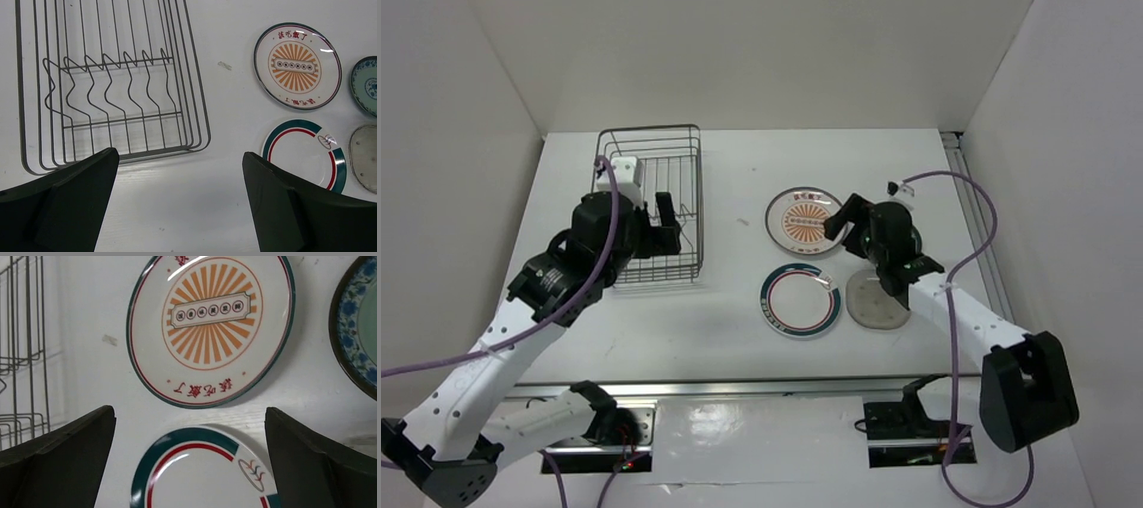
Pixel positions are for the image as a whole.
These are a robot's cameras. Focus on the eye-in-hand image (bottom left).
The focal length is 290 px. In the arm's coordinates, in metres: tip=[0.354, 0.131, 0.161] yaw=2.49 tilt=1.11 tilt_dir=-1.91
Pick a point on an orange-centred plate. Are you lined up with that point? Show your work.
Orange-centred plate: pixel (211, 313)
Going straight down, the gripper lands at: (273, 417)
Gap right in the image ≈ -0.063 m
Gap up in the image ≈ 0.112 m
Image right, in the arm's axes = (cos(yaw), sin(yaw)) = (cos(2.49), sin(2.49)) = (-0.795, 0.606)
Image up, in the arm's axes = (-sin(yaw), cos(yaw)) = (-0.606, -0.795)
Move = gap right × image right + gap up × image up = -0.063 × (-0.795, 0.606) + 0.112 × (-0.606, -0.795) = (-0.018, -0.127) m
New position = tip + move = (0.354, 0.131) + (-0.018, -0.127) = (0.336, 0.004) m
Distance to move = √((-0.018)² + (-0.127)²) = 0.128 m
Lined up (within 0.02 m)? 0.128 ≥ 0.02, so no
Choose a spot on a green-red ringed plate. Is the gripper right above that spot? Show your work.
Green-red ringed plate: pixel (204, 496)
Going straight down, the gripper lands at: (273, 417)
Gap right in the image ≈ -0.075 m
Gap up in the image ≈ -0.081 m
Image right, in the arm's axes = (cos(yaw), sin(yaw)) = (cos(2.49), sin(2.49)) = (-0.795, 0.606)
Image up, in the arm's axes = (-sin(yaw), cos(yaw)) = (-0.606, -0.795)
Move = gap right × image right + gap up × image up = -0.075 × (-0.795, 0.606) + (-0.081) × (-0.606, -0.795) = (0.109, 0.019) m
New position = tip + move = (0.354, 0.131) + (0.109, 0.019) = (0.463, 0.150) m
Distance to move = √(0.109² + 0.019²) = 0.111 m
Lined up (within 0.02 m)? 0.111 ≥ 0.02, so no
